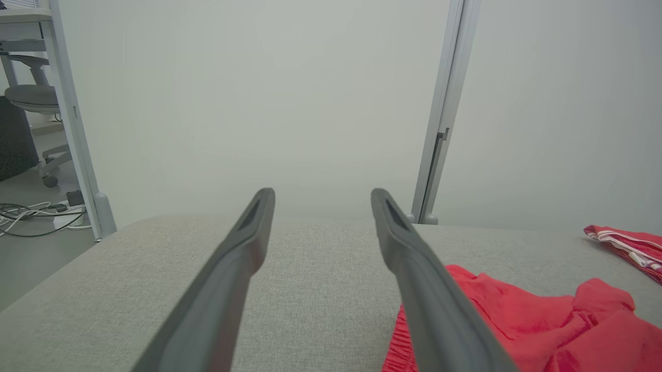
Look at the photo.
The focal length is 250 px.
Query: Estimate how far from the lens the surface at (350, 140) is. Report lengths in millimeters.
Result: Its depth is about 687 mm.
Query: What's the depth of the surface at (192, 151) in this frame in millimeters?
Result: I'd say 711 mm.
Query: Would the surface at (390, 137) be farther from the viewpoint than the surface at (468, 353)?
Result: yep
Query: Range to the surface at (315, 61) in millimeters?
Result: Roughly 621 mm.
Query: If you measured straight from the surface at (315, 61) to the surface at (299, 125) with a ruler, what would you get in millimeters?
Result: About 162 mm, straight-line.
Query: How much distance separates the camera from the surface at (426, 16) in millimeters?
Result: Around 578 mm.
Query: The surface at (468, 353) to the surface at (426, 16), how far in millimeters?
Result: My estimate is 699 mm.
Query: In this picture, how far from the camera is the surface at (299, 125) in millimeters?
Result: 676 mm, roughly.
